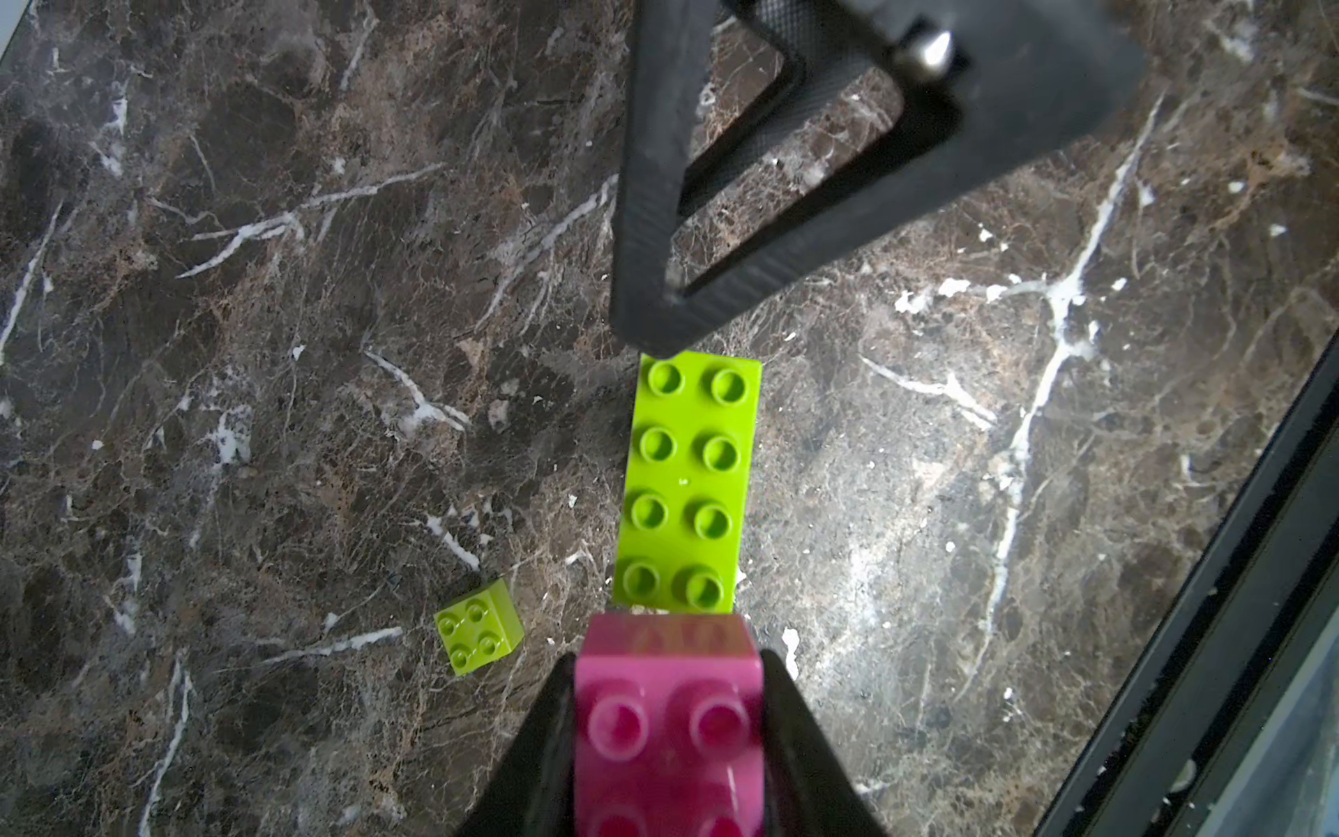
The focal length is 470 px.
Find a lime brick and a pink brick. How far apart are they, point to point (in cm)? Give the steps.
Lime brick: at (694, 413), depth ≈ 11.9 cm
Pink brick: at (667, 672), depth ≈ 7.2 cm
Gap across the image ≈ 3.7 cm
Depth gap = 11.9 - 7.2 = 4.7 cm
Straight-line distance = √(gap across the image² + depth gap²) = √(3.7² + 4.7²) = 6.0 cm
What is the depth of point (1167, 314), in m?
0.228
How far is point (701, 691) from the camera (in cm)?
7.2
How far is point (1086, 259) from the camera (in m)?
0.231
